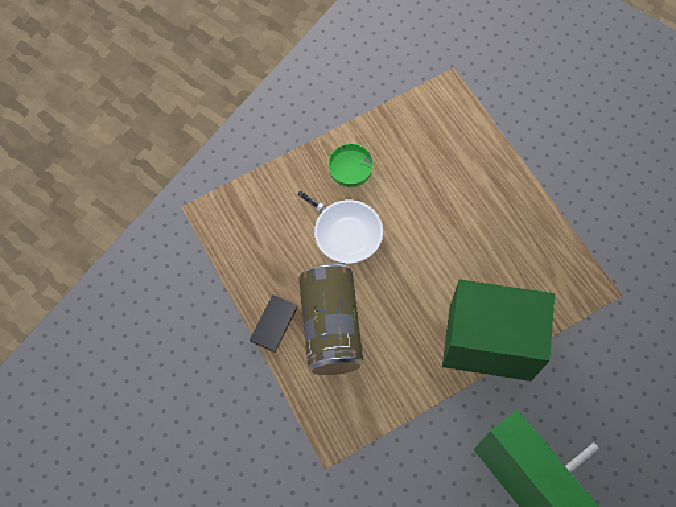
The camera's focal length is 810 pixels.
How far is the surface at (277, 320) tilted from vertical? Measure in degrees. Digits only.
90

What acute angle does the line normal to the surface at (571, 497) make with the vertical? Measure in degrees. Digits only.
0

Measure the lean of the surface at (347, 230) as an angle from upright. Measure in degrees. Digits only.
90

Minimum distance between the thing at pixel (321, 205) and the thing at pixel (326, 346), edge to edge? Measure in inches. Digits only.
4

